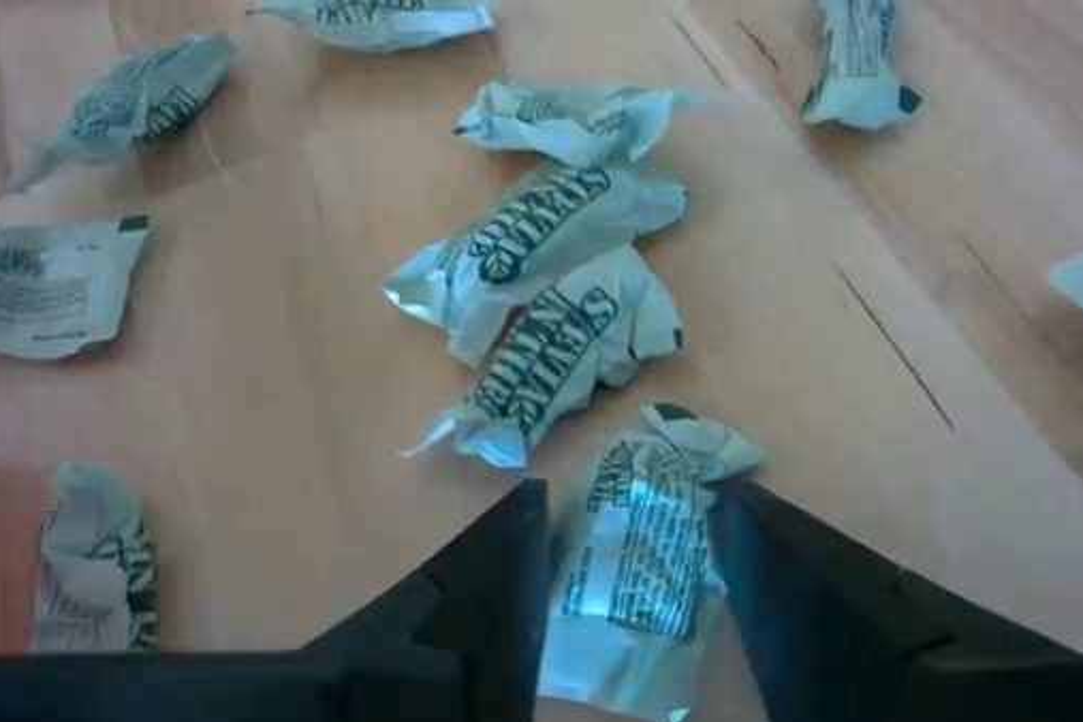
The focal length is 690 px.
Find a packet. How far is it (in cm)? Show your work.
Pixel: (573, 212)
Opposite edges: (428, 321), (643, 166)
Span in pixels = √((643 − 428)² + (321 − 166)²) = 265 px
Physical span ≈ 4.9 cm
Depth = focal length × physical span / span in pixels = 690 × 4.9 / 265 = 12.8 cm
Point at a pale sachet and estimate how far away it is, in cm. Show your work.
Pixel: (597, 323)
Opposite edges: (454, 439), (659, 282)
Span in pixels = √((659 − 454)² + (439 − 282)²) = 258 px
Physical span ≈ 4.4 cm
Depth = focal length × physical span / span in pixels = 690 × 4.4 / 258 = 11.8 cm
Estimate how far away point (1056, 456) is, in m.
0.11
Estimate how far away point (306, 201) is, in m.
0.15
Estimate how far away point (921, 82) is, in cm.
14.3
